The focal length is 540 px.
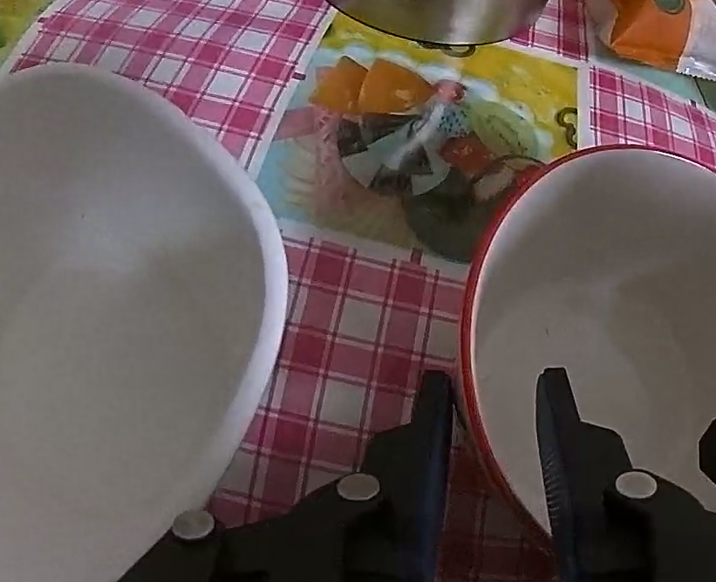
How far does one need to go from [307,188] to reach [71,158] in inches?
3.15

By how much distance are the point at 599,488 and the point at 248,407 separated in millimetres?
59

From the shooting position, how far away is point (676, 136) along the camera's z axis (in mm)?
203

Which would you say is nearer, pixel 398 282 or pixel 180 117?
pixel 180 117

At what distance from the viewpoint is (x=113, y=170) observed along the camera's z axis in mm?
119

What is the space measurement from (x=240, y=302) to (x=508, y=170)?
0.13 m

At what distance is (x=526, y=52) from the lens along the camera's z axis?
21.6 cm

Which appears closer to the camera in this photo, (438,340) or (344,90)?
(438,340)

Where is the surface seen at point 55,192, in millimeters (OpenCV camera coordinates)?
(-87, -25, 132)

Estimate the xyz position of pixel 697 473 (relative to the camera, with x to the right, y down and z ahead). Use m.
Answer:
(0.101, 0.060, 0.135)

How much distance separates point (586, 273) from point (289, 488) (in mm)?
112

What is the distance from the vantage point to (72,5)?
0.642 feet

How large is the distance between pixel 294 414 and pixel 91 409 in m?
0.06

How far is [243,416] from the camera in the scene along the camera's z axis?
0.09 m

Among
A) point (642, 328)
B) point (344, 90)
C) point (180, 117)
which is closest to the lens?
point (180, 117)

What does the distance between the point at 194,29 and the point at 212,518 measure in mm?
190

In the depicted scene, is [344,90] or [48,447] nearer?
[48,447]

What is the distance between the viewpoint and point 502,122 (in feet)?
0.65

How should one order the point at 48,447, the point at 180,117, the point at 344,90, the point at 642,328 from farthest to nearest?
the point at 344,90, the point at 642,328, the point at 48,447, the point at 180,117

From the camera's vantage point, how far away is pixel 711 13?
0.636 feet

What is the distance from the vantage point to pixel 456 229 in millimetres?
177

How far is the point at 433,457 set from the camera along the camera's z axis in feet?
0.30

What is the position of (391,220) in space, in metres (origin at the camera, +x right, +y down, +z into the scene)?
(0.011, -0.023, 0.175)
